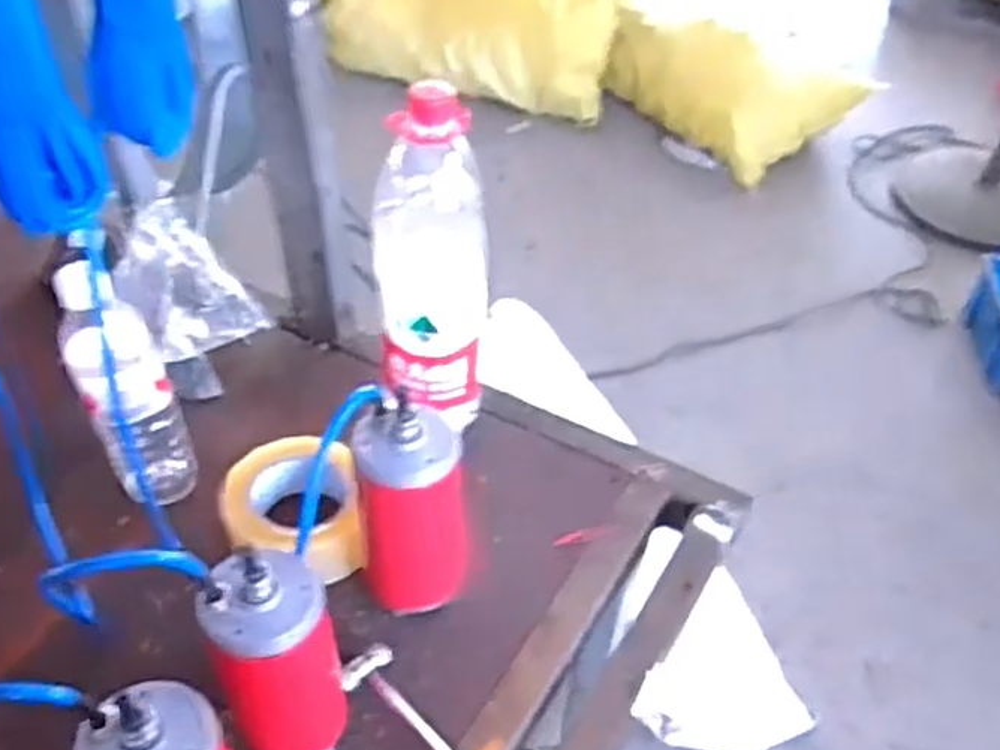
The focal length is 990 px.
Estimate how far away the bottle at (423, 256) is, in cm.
79.9
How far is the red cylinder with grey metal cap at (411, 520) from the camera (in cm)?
74.1
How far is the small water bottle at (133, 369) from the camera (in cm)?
78.5
